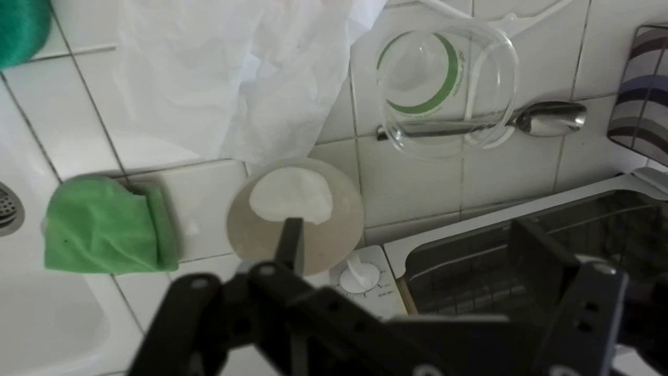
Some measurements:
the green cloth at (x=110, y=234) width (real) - 4.5 inches
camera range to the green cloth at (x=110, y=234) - 14.3 inches
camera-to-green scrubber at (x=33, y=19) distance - 10.6 inches
